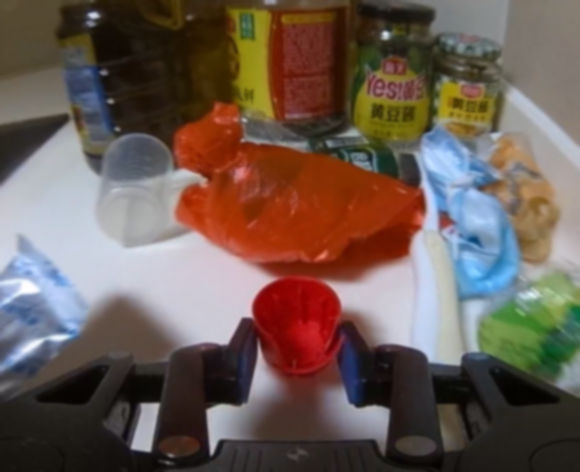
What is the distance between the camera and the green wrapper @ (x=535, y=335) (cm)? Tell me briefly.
Roughly 13.5 centimetres from the viewpoint.
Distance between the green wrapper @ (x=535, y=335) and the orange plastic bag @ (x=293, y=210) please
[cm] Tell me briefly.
Looks like 12.0 centimetres.
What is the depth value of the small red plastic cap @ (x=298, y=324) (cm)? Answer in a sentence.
The depth is 14.8 centimetres.
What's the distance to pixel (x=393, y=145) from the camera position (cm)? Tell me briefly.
Depth: 32.9 centimetres.
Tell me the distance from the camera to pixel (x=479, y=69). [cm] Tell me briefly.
Roughly 28.3 centimetres.
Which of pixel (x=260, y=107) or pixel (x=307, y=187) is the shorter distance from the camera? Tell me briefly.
Closer: pixel (x=307, y=187)
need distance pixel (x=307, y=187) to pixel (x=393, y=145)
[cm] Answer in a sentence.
The distance is about 16.9 centimetres.
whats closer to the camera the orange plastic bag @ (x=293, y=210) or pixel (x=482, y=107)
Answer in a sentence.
The orange plastic bag @ (x=293, y=210) is the nearer one.
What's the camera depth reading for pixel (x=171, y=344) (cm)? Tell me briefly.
Roughly 18.8 centimetres from the viewpoint.
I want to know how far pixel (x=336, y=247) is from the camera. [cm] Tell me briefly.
Roughly 19.1 centimetres.
